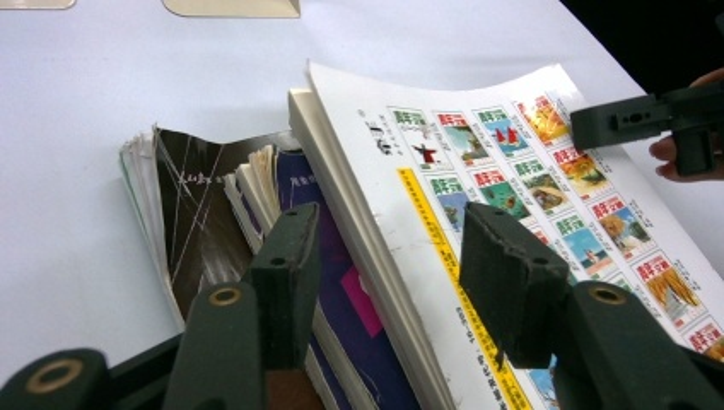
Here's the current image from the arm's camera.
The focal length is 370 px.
For the spot at pixel (267,142) versus the spot at pixel (45,342), the deeper object is the spot at pixel (267,142).
Relative to the camera, the spot at pixel (571,304) sits at a depth of 6.6 cm.
By my estimate, the spot at pixel (492,171) is 18.8 cm from the camera.
From the lens, the spot at pixel (415,156) is about 16.4 cm away.
In this image, the depth of the spot at pixel (605,381) is roughly 5.1 cm.
The spot at pixel (557,339) is at a depth of 7.0 cm.
